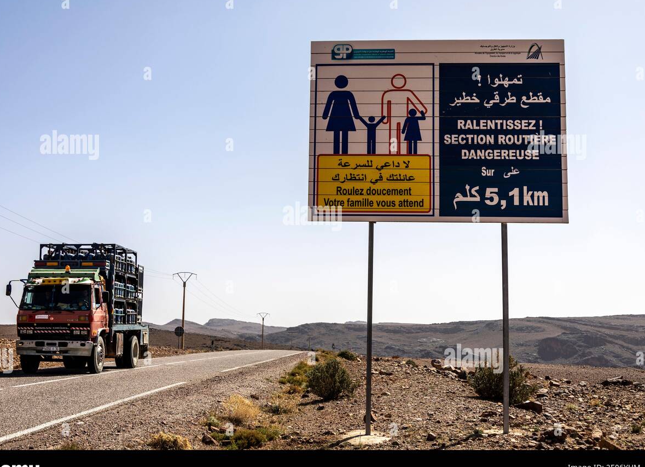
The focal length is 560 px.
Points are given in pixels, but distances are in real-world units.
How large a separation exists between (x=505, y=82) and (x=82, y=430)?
31.5 feet

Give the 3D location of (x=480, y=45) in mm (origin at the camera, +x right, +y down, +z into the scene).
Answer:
(2933, -3482, 10569)

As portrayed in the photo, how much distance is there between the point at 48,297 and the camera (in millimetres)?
18590

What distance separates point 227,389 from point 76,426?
664 cm

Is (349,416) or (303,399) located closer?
(349,416)

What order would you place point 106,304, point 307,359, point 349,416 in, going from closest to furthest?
point 349,416, point 106,304, point 307,359

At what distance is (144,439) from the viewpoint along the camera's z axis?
873cm

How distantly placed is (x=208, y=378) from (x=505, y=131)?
41.3 feet

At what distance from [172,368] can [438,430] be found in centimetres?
1523

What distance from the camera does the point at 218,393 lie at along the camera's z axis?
14.6 metres

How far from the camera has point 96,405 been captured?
38.1 feet

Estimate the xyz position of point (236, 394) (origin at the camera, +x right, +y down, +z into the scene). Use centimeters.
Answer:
(-225, 420, 1460)

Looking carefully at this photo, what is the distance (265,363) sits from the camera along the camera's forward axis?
29.1m

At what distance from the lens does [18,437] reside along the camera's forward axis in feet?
27.6

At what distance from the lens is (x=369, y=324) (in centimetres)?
936

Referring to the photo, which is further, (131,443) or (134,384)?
(134,384)

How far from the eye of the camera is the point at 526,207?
1018 cm

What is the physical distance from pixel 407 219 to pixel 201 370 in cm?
1442

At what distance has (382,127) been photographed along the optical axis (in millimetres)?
10419

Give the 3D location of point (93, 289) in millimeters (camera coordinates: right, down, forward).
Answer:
(-7760, 1912, 18962)
